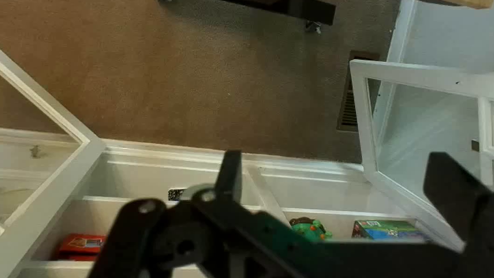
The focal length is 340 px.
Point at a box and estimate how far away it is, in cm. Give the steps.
Position in the image: (371, 229)
Edges: (353, 229), (420, 231)
Apparent span = √((420 − 353)² + (231 − 229)²) = 67 px
Physical span ≈ 20.7 cm
Distance from the camera = focal length × physical span ÷ apparent span = 340 × 20.7 ÷ 67 = 105.0 cm
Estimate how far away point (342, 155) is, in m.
1.50
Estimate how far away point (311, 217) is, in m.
1.06
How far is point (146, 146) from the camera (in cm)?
127.9
